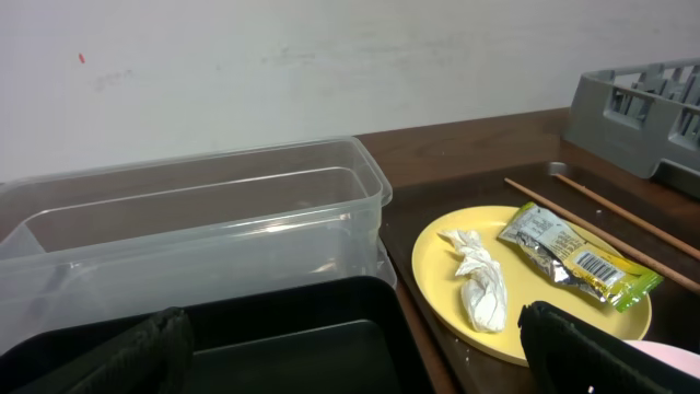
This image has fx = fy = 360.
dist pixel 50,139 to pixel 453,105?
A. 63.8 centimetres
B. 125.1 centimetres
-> A
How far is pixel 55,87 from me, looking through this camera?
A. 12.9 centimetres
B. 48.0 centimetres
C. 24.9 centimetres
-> B
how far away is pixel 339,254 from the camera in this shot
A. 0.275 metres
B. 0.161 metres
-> A
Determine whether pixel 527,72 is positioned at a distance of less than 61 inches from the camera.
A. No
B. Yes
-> B
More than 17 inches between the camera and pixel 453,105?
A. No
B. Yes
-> B
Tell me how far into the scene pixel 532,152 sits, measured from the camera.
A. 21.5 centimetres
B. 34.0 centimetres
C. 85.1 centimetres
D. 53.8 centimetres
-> D
